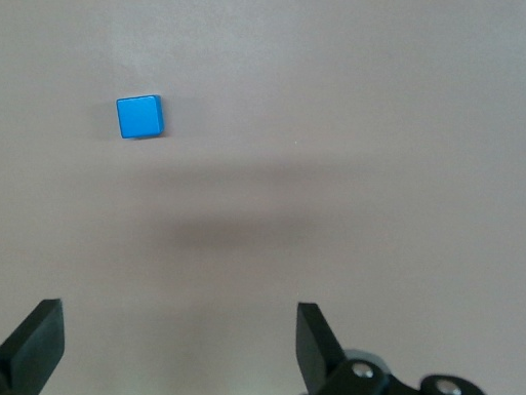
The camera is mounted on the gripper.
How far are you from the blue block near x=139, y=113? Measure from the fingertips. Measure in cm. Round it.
The gap is 37 cm.
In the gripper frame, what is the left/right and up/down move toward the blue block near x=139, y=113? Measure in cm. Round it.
Go 7 cm left and 9 cm up.
